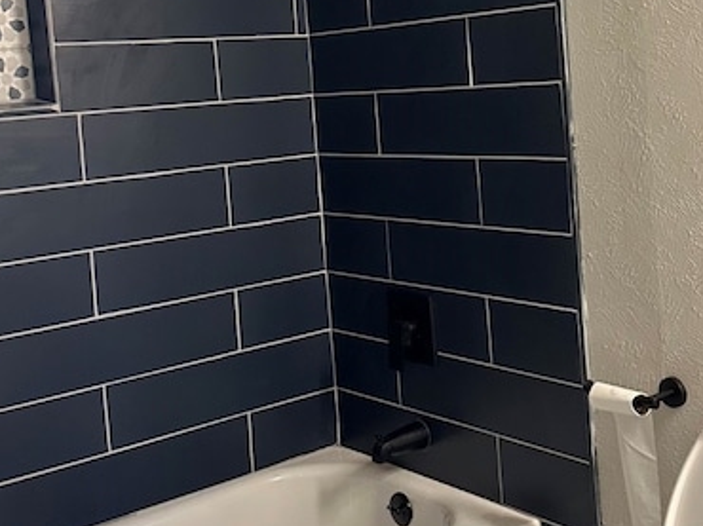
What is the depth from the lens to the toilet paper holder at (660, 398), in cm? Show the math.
Edge pixels: (631, 402), (687, 392)
Physical size across the line of sight ≈ 10.3 cm
Size in pixels = √((687 - 631)² + (402 - 392)²) = 57 px
Focal length ≈ 1180 px
Distance from the camera = focal length · physical size / size in pixels = 1180 · 10.3 / 57 = 213.2 cm
